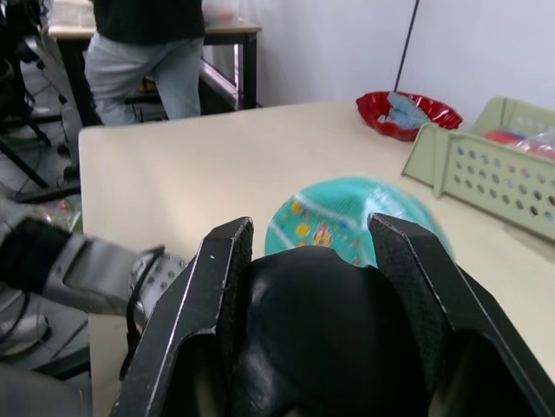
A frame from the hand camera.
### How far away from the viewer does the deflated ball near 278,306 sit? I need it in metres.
Not in frame.

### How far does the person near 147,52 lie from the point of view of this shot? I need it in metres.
1.085

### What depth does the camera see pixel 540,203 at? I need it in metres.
0.448

